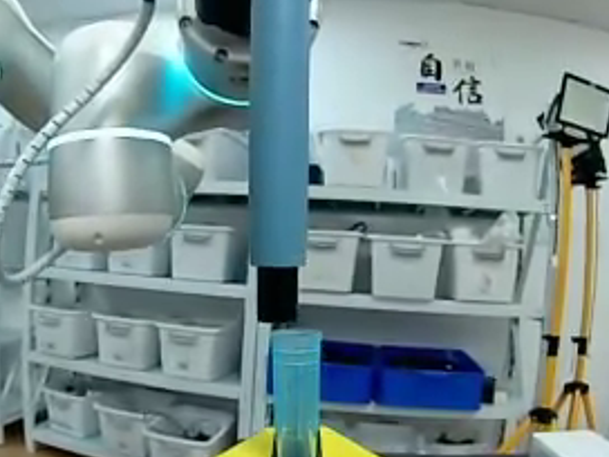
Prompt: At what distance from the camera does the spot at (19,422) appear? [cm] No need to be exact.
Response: I'd say 225 cm.

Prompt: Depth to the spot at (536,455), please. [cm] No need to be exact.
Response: Roughly 53 cm from the viewpoint.

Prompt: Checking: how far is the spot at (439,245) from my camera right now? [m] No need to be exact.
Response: It's 1.70 m away.

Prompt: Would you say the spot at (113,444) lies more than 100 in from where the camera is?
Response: No.

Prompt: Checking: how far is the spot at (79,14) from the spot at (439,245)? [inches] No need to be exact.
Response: Around 108 in, point to point.

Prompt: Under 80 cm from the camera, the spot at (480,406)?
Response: No.

